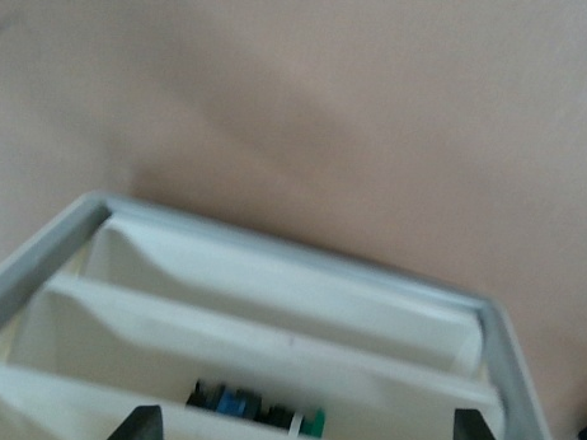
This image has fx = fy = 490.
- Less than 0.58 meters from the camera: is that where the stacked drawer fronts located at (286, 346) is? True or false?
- True
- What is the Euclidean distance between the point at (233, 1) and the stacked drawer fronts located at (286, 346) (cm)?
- 18.6 centimeters
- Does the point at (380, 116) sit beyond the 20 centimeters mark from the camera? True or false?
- True
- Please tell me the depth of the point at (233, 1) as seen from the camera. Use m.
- 0.273 meters
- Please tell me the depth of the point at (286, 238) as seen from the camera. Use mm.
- 335 millimeters
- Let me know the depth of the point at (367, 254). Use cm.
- 32.8 centimeters
